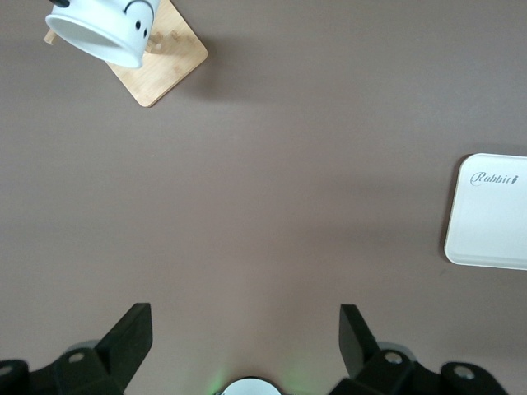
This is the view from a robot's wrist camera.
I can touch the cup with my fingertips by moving 0.141 meters left, 0.216 meters up and 0.163 meters forward.
